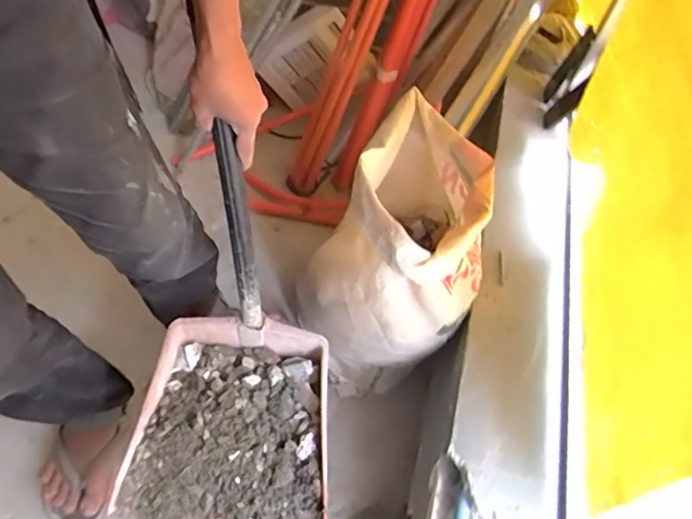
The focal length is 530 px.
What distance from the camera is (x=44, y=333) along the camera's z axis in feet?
2.18

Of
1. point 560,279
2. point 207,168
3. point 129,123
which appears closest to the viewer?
point 129,123

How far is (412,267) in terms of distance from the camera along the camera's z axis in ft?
2.03

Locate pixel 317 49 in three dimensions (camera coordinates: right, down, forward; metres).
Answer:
(-0.068, -0.492, 1.239)

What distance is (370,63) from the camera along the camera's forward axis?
1.30 metres

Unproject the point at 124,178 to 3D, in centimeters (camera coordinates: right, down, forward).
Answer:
(-23.0, -8.4, 54.7)

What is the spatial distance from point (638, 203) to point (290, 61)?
879 mm

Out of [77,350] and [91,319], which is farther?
[91,319]

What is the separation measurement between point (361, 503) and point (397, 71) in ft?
2.77

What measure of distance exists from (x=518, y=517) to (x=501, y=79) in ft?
2.88

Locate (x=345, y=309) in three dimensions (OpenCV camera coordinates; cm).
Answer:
(-0.1, 7.6, 80.0)

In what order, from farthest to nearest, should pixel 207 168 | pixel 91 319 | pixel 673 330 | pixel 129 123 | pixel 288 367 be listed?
pixel 207 168 > pixel 91 319 > pixel 288 367 > pixel 673 330 > pixel 129 123

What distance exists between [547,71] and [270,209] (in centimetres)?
71.8

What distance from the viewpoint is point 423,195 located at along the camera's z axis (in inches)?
36.52

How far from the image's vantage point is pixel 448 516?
0.70 m

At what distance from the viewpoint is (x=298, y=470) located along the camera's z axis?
0.68m

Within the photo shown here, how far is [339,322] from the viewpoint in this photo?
0.82m

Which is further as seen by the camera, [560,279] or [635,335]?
[560,279]

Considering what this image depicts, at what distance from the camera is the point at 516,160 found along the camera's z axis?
3.647ft

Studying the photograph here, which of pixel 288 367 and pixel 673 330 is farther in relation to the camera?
pixel 288 367

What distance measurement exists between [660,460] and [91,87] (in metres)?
0.64

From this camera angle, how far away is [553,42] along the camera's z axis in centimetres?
119.6

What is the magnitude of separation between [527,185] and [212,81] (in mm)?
745
